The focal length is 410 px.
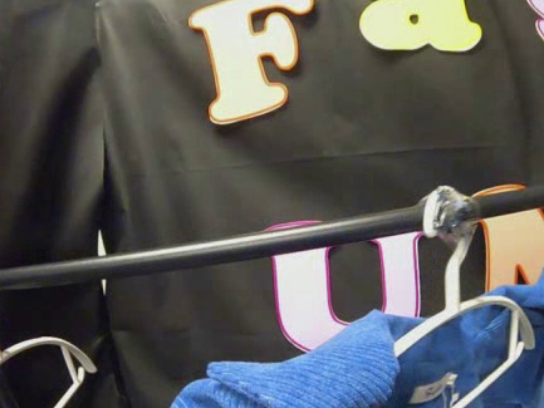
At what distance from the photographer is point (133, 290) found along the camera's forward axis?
76.5cm

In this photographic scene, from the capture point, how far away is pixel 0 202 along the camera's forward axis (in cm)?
49.6

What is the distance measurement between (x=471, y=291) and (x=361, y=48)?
51.9 cm

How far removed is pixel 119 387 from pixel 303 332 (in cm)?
44.3

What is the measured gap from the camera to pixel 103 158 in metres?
0.77

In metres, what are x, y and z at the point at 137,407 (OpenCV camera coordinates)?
(-0.304, 0.512, 0.756)

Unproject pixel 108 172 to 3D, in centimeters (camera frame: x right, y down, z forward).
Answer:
(-33.4, -7.6, 77.4)

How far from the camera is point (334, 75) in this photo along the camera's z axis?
0.67 m

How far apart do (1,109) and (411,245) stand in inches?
28.00

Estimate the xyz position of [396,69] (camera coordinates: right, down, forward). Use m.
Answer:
(0.212, -0.265, 0.634)

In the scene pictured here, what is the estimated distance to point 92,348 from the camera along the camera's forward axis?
0.71 meters

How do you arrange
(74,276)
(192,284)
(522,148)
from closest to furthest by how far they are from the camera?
(74,276)
(522,148)
(192,284)

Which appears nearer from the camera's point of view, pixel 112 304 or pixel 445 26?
pixel 445 26

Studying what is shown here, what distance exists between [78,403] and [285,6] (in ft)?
3.14

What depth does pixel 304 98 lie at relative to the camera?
695 millimetres

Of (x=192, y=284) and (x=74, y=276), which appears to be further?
(x=192, y=284)

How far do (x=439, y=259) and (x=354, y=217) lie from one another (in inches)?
19.44

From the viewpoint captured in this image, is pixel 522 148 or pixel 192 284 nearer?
pixel 522 148

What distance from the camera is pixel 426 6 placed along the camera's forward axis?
0.60m

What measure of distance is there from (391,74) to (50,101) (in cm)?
59.7

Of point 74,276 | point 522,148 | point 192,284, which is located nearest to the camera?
point 74,276

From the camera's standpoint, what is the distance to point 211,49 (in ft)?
2.37

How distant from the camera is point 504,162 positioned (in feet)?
1.95
